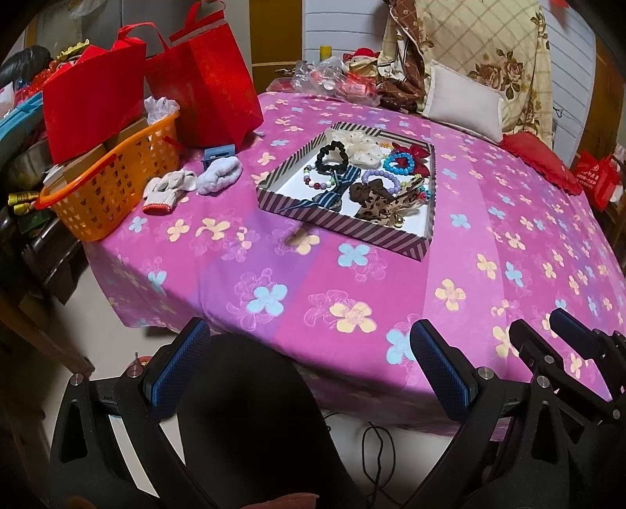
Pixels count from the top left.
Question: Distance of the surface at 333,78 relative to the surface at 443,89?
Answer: 0.517 m

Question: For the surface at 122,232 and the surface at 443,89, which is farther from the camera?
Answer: the surface at 443,89

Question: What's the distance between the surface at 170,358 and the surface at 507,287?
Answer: 0.343 m

